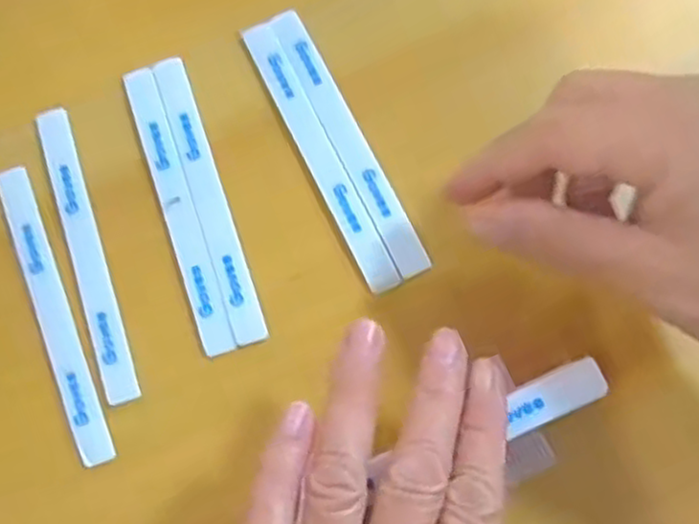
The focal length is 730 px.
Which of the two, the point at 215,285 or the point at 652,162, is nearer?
the point at 652,162

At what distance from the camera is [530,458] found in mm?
265

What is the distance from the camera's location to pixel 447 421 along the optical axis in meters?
0.218

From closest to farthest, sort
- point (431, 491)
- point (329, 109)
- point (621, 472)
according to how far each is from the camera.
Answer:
point (431, 491), point (621, 472), point (329, 109)

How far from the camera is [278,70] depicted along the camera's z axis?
0.296 m

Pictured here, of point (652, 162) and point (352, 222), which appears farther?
point (352, 222)

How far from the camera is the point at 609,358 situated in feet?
0.904

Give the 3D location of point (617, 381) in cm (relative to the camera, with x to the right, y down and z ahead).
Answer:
(9.8, 4.4, 27.3)

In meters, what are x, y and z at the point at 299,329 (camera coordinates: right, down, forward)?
(-0.019, 0.025, 0.272)

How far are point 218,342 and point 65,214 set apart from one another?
0.264ft

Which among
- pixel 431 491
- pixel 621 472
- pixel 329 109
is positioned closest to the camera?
pixel 431 491

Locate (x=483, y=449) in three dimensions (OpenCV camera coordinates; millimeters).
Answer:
(39, 55, 216)

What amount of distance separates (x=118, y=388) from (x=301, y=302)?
0.075 m

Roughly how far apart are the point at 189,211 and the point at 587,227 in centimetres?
14.7

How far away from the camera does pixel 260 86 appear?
0.973 feet

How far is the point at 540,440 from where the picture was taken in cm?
26.5

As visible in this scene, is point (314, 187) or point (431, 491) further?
point (314, 187)

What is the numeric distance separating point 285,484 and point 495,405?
6.9 cm

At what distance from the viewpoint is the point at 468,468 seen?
0.697 ft

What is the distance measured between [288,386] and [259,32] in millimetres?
144

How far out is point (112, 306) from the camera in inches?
10.82

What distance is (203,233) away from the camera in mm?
280
